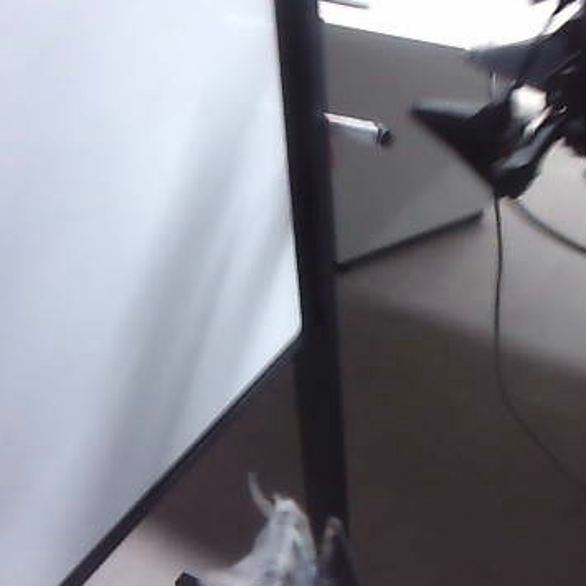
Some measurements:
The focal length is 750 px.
[request] Find the depth of the whiteboard at (x=42, y=182). A rough figure will do.
[reply] 36 centimeters.
[request] Gripper needs to go left or right to reach the whiteboard at (x=42, y=182)?
[reply] Left.
